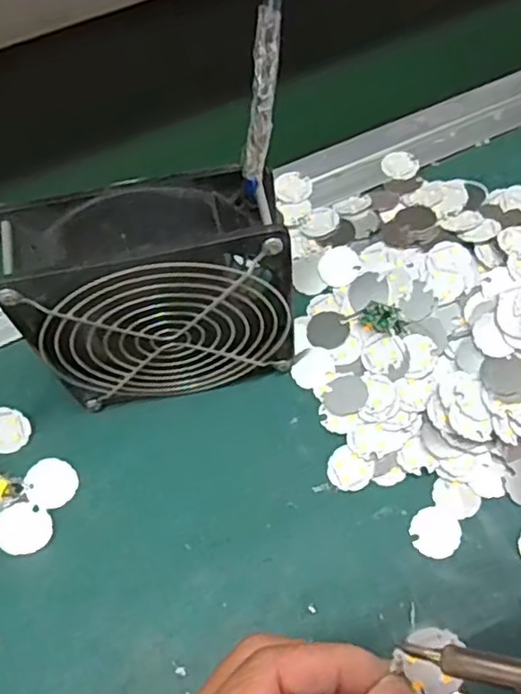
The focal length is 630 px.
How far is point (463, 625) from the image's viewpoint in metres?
0.288

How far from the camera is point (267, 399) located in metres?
0.351

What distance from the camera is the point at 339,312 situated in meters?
0.371

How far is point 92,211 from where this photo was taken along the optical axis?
270mm

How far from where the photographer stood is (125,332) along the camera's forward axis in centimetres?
29.1

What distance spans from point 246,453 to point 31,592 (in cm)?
12.5

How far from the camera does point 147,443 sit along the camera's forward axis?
34.5cm

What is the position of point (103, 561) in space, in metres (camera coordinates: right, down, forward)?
(-0.079, 0.108, 0.314)

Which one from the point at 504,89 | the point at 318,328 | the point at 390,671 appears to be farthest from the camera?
the point at 504,89

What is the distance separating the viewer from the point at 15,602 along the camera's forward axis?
305 mm

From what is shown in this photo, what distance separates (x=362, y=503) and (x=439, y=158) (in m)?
0.242

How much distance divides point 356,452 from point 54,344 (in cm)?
15.7

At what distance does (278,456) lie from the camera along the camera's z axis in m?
0.334

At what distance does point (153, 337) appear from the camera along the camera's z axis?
0.299 metres

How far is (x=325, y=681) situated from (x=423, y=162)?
0.344 metres

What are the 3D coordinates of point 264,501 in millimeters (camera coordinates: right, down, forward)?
(2, 80, 322)

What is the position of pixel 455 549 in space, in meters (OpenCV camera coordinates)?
(0.098, 0.101, 0.303)

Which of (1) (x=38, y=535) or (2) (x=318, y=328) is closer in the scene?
(1) (x=38, y=535)

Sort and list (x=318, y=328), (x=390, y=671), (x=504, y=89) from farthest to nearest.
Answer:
(x=504, y=89) → (x=318, y=328) → (x=390, y=671)

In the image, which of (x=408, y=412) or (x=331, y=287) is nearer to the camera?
(x=408, y=412)

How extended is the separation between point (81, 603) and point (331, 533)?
0.127 m

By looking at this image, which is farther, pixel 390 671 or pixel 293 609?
pixel 293 609

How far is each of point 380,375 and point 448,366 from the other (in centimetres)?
3.7
